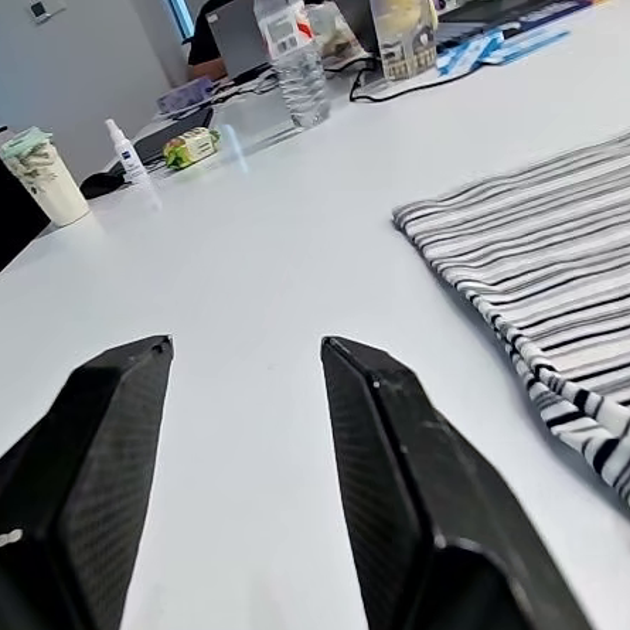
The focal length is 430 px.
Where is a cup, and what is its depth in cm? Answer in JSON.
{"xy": [47, 179], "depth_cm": 75.4}
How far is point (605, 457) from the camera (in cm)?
14.3
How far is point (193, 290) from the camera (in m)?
0.391
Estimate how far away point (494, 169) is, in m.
0.342
